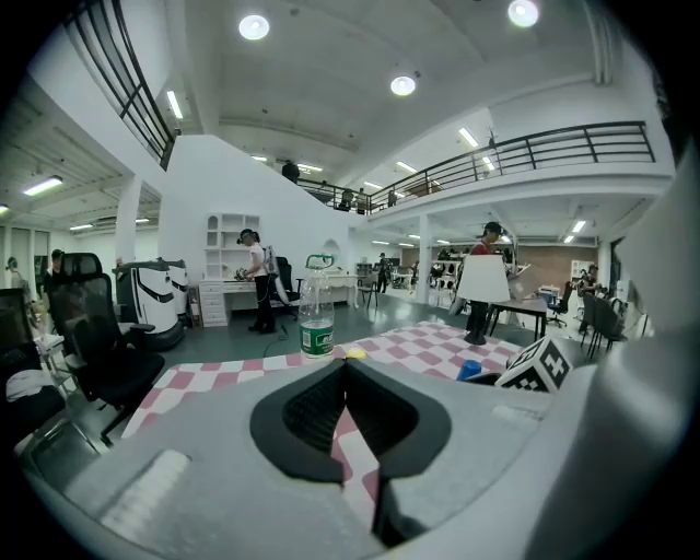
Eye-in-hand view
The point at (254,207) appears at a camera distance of 277cm.
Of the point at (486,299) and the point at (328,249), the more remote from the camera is the point at (328,249).
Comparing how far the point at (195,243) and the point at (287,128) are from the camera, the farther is the point at (287,128).
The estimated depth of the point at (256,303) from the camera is 309cm.
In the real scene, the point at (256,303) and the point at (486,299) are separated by 349cm, point to point.
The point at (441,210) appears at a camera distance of 344cm.
